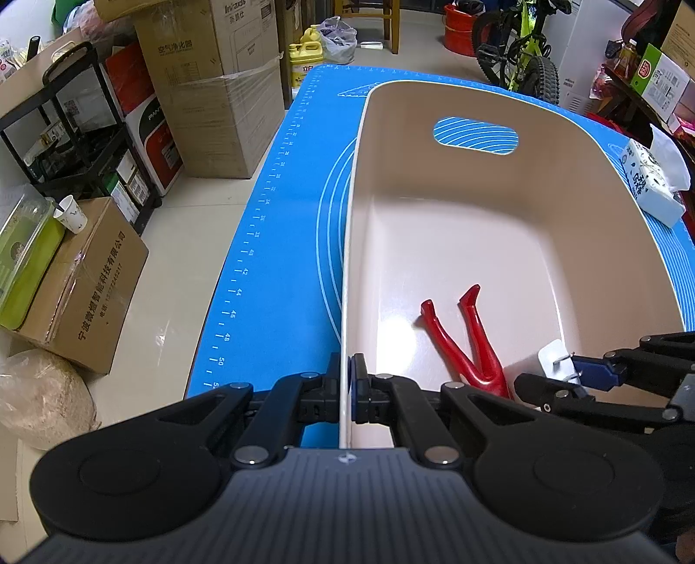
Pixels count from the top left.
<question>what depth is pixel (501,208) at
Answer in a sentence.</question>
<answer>The range from the camera to pixel (501,208) is 11.5 in.</answer>
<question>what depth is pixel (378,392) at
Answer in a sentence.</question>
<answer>The range from the camera to pixel (378,392) is 4.0 in.</answer>
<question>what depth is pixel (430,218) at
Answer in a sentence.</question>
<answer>The range from the camera to pixel (430,218) is 11.3 in.</answer>
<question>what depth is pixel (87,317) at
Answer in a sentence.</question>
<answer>The range from the camera to pixel (87,317) is 22.0 in.</answer>
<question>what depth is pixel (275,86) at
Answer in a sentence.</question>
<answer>The range from the camera to pixel (275,86) is 36.5 in.</answer>
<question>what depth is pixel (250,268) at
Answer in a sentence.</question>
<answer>The range from the camera to pixel (250,268) is 10.1 in.</answer>
